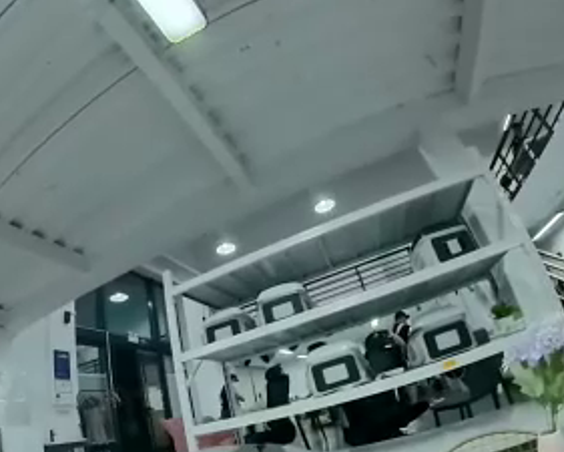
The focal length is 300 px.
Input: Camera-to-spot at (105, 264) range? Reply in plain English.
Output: In camera coordinates, the spot at (105, 264) has a depth of 2.84 metres.
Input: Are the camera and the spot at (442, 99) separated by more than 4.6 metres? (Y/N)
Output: N
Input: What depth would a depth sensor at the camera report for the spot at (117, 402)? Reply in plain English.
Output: The camera is separated from the spot at (117, 402) by 4.12 metres.
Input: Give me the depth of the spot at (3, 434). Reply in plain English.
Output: Seen from the camera, the spot at (3, 434) lies at a depth of 2.05 metres.
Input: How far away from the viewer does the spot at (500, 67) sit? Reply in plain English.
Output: Looking through the camera, the spot at (500, 67) is about 2.23 metres away.
